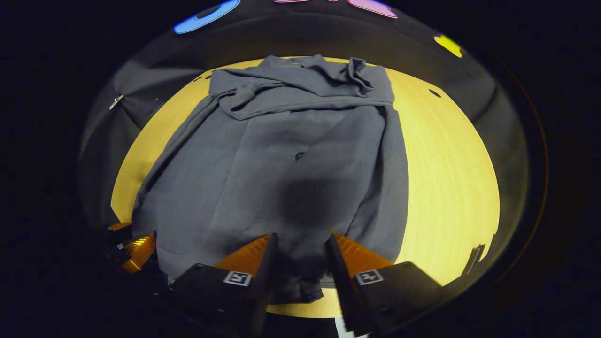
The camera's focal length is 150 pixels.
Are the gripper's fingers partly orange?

Yes, they are.

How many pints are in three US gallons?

There are 24 US pints in three US gallons.

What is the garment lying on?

The garment is lying on a yellowish, wood-like surface.

Which is closer: pixel <380, 205>, pixel <215, 171>?

pixel <380, 205>

From where the camera stands, is pixel <185, 204> or pixel <378, 118> closer?

pixel <185, 204>

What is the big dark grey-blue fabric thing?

A piece of clothing, perhaps a shirt

Quick one: depth of pixel <420, 172> in cm?

16.6 cm

